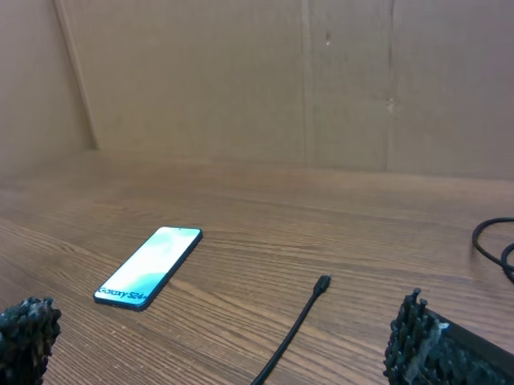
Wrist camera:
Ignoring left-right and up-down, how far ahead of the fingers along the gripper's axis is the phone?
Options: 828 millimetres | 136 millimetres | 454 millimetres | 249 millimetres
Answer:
249 millimetres
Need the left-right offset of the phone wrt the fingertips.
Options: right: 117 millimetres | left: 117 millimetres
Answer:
left: 117 millimetres
